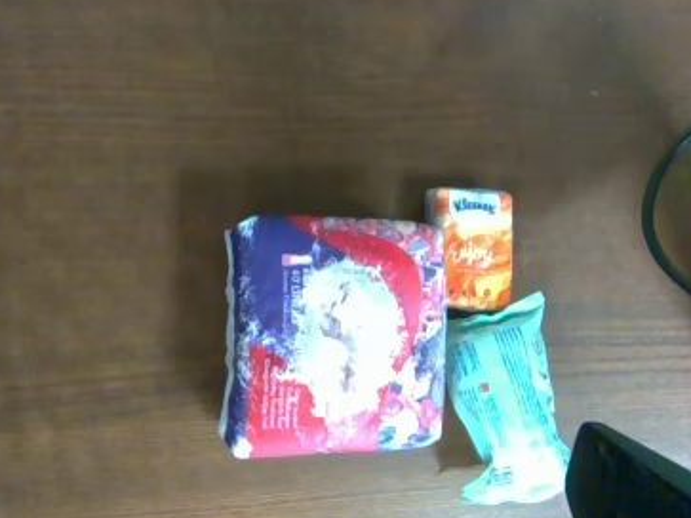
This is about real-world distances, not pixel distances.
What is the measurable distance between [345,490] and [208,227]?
190 millimetres

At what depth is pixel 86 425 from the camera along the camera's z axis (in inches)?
14.28

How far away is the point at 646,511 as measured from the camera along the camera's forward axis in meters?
0.08

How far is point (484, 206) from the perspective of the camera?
1.337ft

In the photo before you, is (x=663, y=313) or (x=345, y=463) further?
(x=663, y=313)

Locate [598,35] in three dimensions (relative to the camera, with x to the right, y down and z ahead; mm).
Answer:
(182, -163, 467)

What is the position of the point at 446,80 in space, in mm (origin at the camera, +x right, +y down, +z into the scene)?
(68, -123, 435)

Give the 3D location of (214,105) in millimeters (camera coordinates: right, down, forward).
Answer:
(-86, -100, 393)

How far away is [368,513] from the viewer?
0.41 meters

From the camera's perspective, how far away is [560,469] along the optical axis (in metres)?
0.39

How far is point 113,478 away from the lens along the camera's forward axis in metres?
0.36

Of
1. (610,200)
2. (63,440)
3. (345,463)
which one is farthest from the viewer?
(610,200)

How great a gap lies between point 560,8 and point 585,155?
4.24 inches

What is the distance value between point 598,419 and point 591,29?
0.910 ft

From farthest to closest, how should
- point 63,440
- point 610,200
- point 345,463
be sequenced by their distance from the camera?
point 610,200 > point 345,463 > point 63,440

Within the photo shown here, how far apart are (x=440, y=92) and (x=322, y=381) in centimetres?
21.8

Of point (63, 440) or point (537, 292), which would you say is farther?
point (537, 292)

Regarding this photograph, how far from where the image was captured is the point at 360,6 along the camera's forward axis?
1.384 feet

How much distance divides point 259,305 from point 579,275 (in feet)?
0.78

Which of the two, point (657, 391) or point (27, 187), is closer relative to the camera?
point (27, 187)

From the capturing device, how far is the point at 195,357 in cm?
38.2

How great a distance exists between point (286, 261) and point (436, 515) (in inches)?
8.03

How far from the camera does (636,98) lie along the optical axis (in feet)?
1.55
